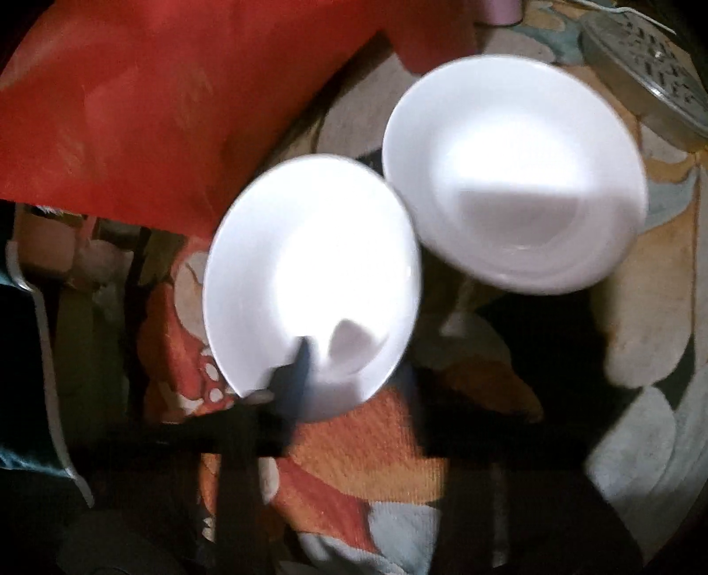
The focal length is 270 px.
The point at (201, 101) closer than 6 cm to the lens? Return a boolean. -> false
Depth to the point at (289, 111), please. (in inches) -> Roughly 6.7 in.
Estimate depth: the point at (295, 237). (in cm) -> The depth is 13.6 cm.
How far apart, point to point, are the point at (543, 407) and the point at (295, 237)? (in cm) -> Roughly 15.2 cm in a straight line.
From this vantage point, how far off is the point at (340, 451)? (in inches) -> 5.4 in.
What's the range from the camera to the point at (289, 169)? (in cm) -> Close to 11.6 cm.
